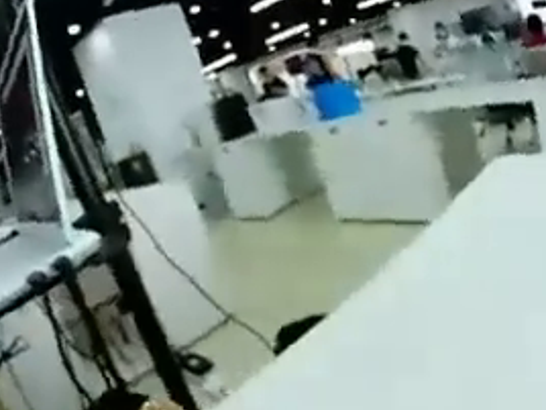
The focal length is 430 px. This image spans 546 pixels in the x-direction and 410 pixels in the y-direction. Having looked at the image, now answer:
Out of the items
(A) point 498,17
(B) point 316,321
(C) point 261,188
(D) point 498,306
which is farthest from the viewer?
(A) point 498,17

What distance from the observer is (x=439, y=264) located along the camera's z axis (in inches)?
21.55

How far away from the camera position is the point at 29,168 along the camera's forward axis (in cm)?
42.7

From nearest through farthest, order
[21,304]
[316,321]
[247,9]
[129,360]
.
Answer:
[21,304] < [316,321] < [129,360] < [247,9]

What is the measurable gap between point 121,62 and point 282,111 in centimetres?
181.9

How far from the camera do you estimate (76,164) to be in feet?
1.697

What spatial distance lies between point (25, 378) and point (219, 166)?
271.4cm

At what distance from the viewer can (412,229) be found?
267.3 centimetres

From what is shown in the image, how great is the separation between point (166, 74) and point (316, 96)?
1.957 m

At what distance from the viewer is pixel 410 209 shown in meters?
2.748

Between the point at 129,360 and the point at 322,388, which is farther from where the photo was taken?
the point at 129,360

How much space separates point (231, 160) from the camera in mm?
3761

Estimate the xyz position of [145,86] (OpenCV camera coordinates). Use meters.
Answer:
(-1.243, -1.232, 4.132)

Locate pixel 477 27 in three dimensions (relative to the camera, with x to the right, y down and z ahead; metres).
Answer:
(2.491, -2.175, 4.444)

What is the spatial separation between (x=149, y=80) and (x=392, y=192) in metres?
2.702

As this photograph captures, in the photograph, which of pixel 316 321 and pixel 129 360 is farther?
pixel 129 360

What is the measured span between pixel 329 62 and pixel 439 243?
488.9 centimetres

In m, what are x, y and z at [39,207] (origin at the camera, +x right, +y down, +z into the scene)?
(-0.247, -0.004, 0.413)

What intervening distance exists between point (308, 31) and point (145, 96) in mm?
2498

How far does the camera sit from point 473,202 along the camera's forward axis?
0.725 metres

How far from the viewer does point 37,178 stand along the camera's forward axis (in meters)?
0.404

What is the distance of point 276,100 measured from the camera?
339.4cm

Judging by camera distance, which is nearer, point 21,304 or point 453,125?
point 21,304
